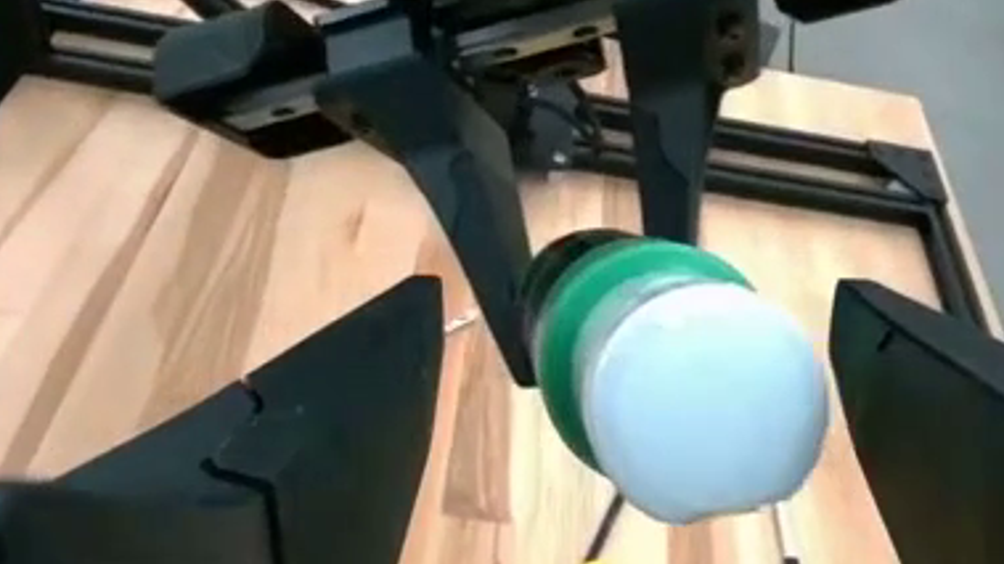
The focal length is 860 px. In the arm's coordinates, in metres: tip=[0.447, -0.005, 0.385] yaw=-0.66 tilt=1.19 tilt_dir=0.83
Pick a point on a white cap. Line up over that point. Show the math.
White cap: pixel (705, 385)
Where the gripper would land: (642, 310)
Gap right in the image ≈ 0.005 m
Gap up in the image ≈ -0.014 m
Image right, in the arm's axes = (cos(yaw), sin(yaw)) = (cos(-0.66), sin(-0.66)) = (0.790, -0.613)
Image up, in the arm's axes = (-sin(yaw), cos(yaw)) = (0.613, 0.790)
Move = gap right · image right + gap up · image up = 0.005 · (0.790, -0.613) + (-0.014) · (0.613, 0.790) = (-0.005, -0.014) m
New position = tip + move = (0.447, -0.005) + (-0.005, -0.014) = (0.442, -0.019) m
Length of the move = √((-0.005)² + (-0.014)²) = 0.015 m
Lined up before the move (within 0.02 m)? 0.015 < 0.02, so yes
